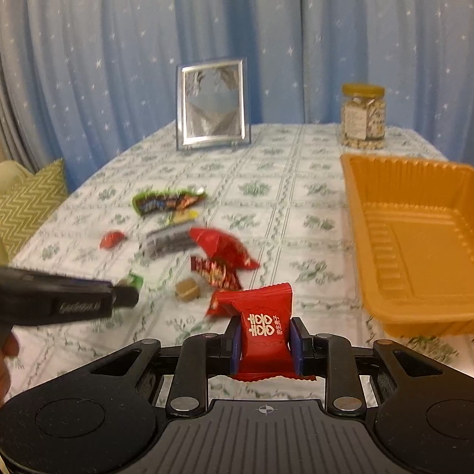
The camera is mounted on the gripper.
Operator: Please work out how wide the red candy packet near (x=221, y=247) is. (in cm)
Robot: About 2.8 centimetres
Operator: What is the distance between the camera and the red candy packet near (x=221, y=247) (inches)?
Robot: About 10.1 inches
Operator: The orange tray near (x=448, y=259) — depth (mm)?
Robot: About 269 millimetres
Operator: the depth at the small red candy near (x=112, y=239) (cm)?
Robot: About 33.5 centimetres
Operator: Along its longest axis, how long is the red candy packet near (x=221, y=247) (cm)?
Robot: About 7.8 centimetres
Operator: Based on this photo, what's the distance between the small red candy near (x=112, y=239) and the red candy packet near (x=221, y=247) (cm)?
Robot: About 18.4 centimetres
